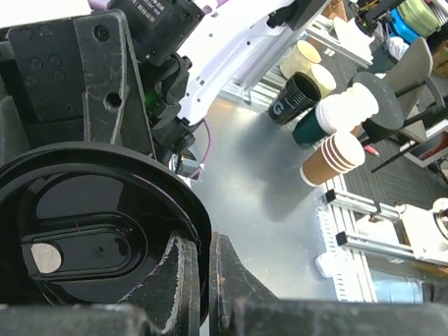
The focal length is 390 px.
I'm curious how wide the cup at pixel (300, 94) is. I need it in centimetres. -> 7.1
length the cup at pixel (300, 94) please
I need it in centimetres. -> 13.0
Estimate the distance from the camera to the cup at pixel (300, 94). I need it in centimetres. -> 89.8
